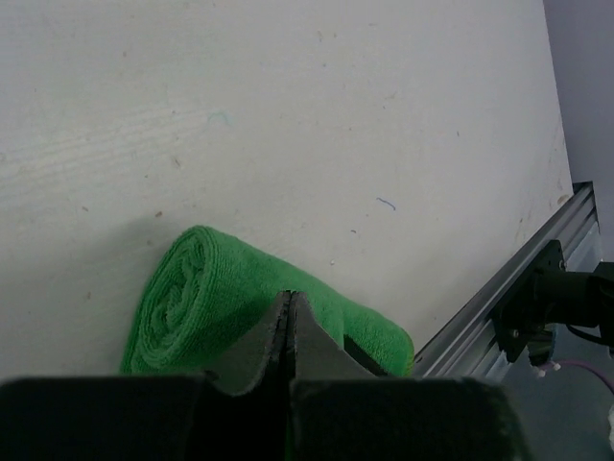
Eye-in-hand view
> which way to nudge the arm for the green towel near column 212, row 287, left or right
left
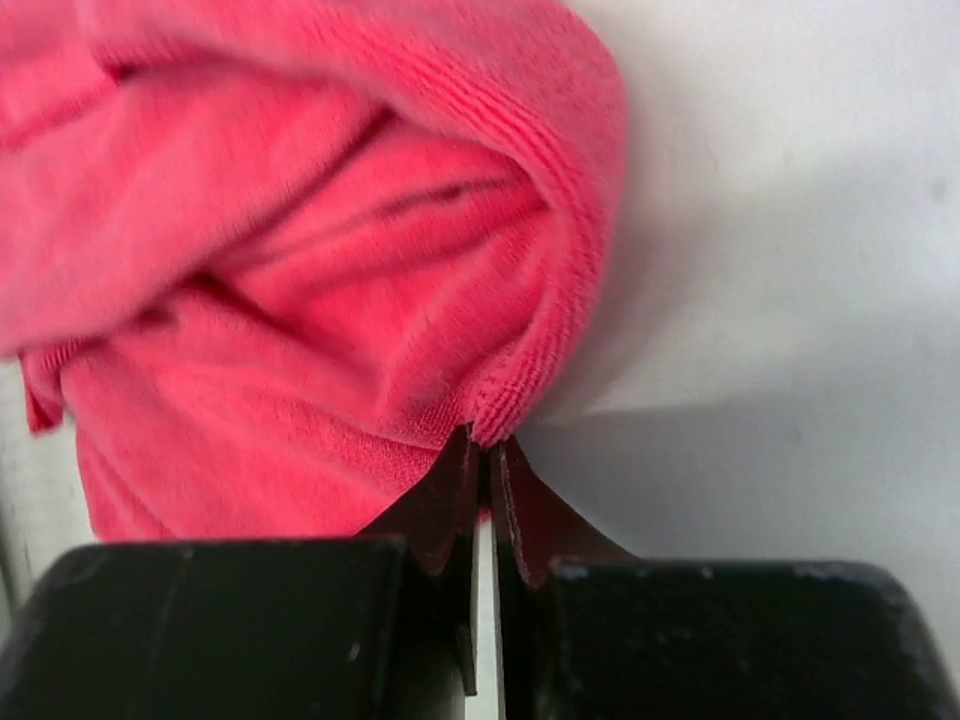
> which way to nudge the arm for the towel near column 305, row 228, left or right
left
